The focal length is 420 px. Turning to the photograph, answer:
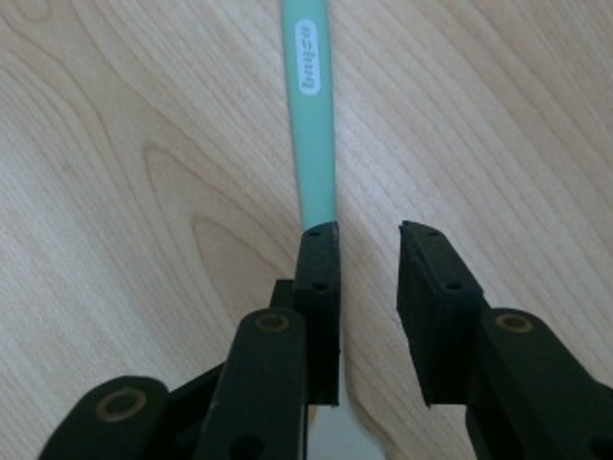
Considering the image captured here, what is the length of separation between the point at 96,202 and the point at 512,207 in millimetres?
141

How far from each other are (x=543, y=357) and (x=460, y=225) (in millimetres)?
85

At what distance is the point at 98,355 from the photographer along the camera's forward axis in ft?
0.473

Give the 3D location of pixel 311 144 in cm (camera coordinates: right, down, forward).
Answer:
(0.2, -2.8, 13.7)

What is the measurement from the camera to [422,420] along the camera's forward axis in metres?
0.142

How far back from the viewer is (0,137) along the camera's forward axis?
14.3 cm

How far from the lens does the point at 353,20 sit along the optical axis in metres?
0.139

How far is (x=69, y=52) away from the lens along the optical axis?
0.465 ft

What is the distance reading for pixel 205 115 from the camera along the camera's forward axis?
0.141 metres

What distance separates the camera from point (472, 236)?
14.0cm

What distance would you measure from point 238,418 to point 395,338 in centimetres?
9.9

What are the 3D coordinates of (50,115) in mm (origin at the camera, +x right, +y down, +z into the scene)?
(-84, -38, 143)

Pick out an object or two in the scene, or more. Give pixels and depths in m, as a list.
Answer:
- small white oval label (307, 56): 0.135 m

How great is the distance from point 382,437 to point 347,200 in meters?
0.083

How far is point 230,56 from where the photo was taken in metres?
0.140
